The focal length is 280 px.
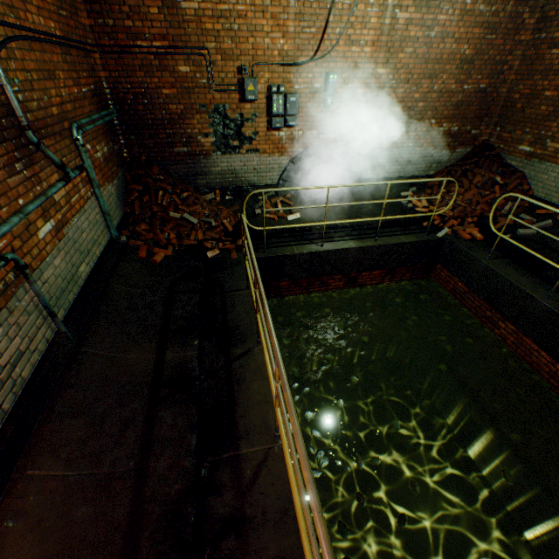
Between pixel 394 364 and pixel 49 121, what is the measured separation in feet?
31.9

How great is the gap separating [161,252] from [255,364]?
302 cm

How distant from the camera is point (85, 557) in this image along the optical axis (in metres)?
2.00

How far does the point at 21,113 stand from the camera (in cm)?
279

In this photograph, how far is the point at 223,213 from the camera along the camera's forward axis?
649 centimetres

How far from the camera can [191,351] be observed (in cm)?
360

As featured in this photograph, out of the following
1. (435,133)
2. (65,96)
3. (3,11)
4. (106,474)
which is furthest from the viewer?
(435,133)

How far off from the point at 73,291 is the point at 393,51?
25.0 ft

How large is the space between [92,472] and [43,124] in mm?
3787

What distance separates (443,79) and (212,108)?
17.8 ft

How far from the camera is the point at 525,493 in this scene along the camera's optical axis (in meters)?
5.38

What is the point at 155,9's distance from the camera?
495 centimetres

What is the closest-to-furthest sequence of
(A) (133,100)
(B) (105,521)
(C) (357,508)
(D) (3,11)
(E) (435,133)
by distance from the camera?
(B) (105,521) < (D) (3,11) < (A) (133,100) < (C) (357,508) < (E) (435,133)

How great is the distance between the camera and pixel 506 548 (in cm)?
553

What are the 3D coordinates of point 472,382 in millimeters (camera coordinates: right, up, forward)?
(4356, -2311, 6293)

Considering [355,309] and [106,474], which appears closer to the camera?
[106,474]

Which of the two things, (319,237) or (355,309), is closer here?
(319,237)

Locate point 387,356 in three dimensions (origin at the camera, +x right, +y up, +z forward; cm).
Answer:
(344, -247, 891)

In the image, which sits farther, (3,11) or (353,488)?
(353,488)

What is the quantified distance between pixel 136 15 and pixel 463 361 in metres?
9.58

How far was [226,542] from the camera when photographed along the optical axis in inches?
87.6

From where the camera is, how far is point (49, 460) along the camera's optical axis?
2.32m

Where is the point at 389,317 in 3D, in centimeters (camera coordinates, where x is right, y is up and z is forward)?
(309, -106, 781)
